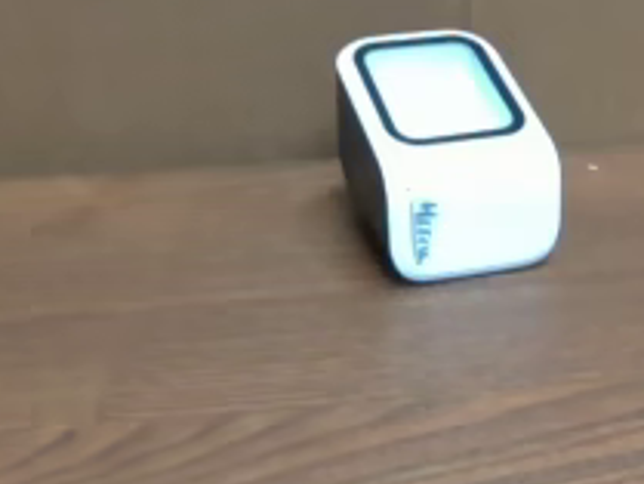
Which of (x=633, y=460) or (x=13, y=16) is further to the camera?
(x=13, y=16)

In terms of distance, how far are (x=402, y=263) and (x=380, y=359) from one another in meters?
0.060

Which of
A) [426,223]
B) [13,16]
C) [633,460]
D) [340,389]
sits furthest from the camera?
[13,16]

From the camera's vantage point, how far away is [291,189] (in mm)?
585

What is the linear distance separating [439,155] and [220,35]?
18.4 cm

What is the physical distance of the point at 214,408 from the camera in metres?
0.402

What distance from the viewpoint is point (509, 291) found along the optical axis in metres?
0.479

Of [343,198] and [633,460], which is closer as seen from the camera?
[633,460]

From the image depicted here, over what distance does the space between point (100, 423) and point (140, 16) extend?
0.893 ft

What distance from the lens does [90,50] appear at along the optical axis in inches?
23.06

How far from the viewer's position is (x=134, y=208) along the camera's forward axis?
1.865 feet

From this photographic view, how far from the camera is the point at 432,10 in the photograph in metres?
0.596

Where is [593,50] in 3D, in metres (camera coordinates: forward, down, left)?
(0.617, -0.116, -0.166)

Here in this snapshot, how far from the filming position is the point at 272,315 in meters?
0.463

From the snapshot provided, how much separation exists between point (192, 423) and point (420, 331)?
11.5cm

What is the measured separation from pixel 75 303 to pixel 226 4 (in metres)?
0.205

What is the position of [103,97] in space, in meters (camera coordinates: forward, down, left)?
(0.599, -0.085, 0.129)

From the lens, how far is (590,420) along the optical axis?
0.390 m

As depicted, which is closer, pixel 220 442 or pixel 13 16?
pixel 220 442

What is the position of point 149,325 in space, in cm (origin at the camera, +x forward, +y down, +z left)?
(45.8, 3.8, 7.9)

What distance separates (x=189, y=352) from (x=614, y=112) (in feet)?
1.116

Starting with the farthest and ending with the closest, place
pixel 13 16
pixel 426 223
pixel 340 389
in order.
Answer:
pixel 13 16, pixel 426 223, pixel 340 389

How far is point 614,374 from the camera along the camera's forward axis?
0.417 m
